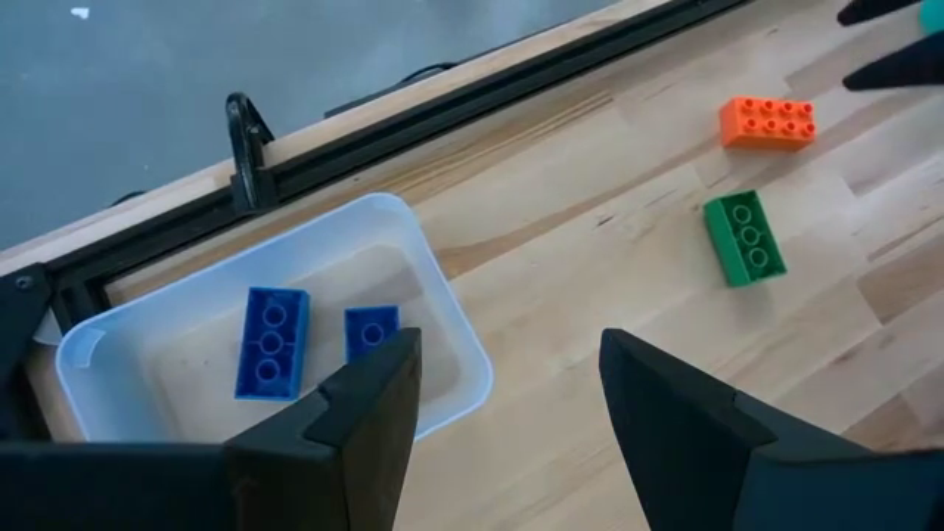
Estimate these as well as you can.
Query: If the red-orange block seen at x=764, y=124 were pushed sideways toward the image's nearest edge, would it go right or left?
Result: Right.
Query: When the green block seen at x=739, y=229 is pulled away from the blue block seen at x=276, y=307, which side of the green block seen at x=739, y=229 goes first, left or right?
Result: Right.
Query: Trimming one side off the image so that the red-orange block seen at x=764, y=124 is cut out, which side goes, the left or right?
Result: Right.
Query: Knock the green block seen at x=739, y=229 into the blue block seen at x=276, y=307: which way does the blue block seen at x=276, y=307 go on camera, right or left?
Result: Left.
